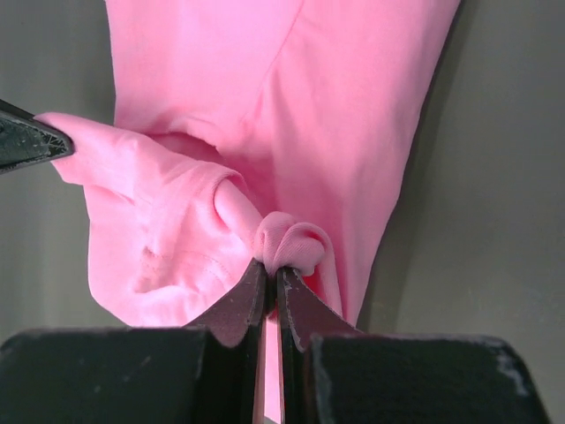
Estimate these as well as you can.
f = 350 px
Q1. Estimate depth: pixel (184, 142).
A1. 21.3 centimeters

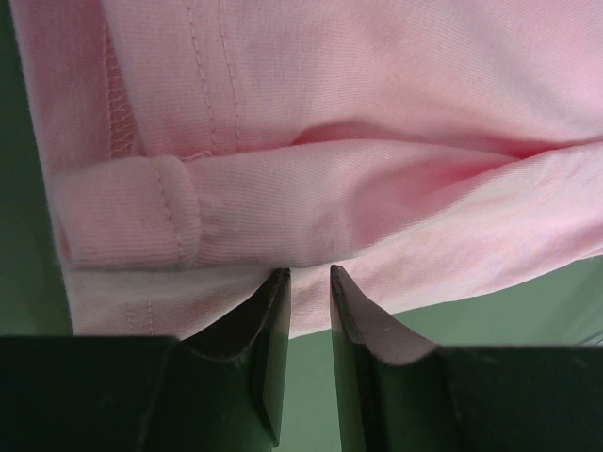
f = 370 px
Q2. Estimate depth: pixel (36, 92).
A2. 7.4 centimeters

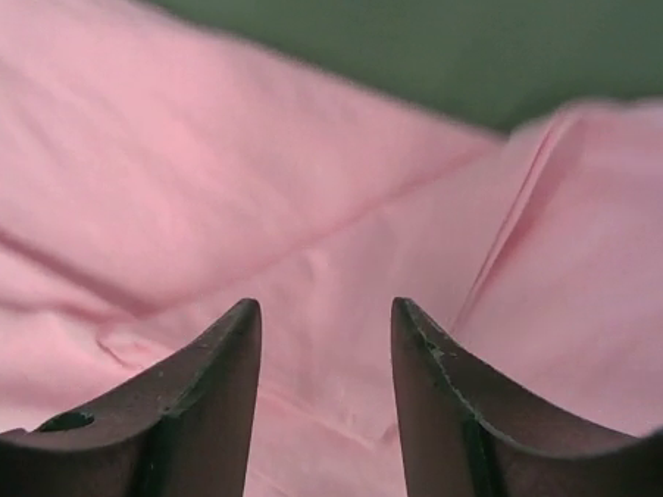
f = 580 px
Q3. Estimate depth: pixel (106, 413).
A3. 7.7 centimeters

